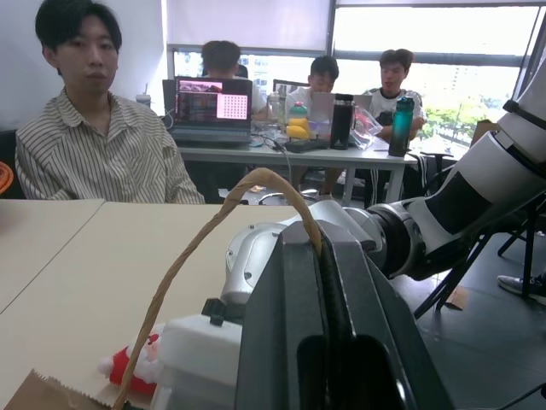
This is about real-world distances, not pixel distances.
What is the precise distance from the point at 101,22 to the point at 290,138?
780 mm

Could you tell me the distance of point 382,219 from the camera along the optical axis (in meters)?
0.312

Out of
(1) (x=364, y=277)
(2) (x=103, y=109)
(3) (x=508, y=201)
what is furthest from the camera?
(2) (x=103, y=109)

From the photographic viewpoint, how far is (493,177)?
0.282 m

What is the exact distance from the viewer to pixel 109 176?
0.915 m

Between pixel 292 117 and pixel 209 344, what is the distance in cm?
145.5

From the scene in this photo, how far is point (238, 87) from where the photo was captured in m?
1.355

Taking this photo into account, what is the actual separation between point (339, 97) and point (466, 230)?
1087 millimetres

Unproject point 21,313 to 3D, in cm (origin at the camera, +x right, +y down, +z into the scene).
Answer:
(-29.2, 12.3, 38.0)

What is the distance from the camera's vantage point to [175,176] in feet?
3.477

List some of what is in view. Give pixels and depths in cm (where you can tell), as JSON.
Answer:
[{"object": "person", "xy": [103, 145], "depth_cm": 90.5}, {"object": "red-and-white Santa toy", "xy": [138, 365]}]

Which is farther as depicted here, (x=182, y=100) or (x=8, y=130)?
(x=182, y=100)

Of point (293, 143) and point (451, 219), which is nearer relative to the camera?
point (451, 219)

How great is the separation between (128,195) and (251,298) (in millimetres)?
975

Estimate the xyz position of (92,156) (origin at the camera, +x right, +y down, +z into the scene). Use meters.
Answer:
(-0.492, -0.134, 0.892)

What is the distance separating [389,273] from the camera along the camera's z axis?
12.35 inches

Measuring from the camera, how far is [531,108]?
10.18 inches

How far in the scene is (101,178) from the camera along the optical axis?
0.906 meters
